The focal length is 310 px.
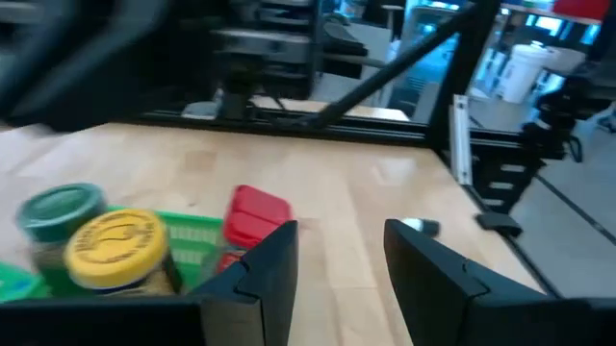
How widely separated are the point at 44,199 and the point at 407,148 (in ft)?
1.647

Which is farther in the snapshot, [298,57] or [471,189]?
[471,189]

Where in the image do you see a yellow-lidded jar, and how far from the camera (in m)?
(116,249), 0.165 m

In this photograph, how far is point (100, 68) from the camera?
11.5 cm

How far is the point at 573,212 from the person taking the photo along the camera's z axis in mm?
1913

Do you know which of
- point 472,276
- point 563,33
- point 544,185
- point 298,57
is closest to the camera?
point 472,276

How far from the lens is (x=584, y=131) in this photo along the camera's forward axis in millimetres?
3171

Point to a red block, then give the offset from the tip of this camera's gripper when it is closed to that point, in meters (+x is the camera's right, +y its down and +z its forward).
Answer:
(255, 213), offset (-0.048, 0.007, 0.106)

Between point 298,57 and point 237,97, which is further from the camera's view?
point 237,97

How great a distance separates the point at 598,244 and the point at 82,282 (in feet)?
7.557

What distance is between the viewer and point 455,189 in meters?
0.465

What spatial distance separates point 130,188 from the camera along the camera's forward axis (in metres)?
0.372

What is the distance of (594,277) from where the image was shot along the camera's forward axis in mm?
1473

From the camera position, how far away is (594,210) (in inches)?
77.09

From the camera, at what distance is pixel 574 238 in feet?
5.586

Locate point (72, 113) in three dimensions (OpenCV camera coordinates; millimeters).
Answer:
(-86, -23, 112)

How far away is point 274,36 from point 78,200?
0.157 m

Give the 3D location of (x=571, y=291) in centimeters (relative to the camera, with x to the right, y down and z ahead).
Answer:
(116.8, 51.8, 138.1)

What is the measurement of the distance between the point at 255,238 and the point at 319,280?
0.127 metres
